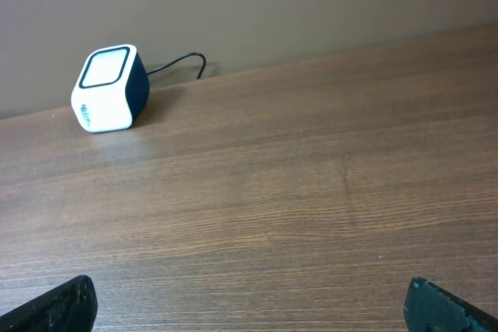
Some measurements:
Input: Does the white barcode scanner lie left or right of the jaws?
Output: left
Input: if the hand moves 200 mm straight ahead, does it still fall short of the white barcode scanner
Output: yep
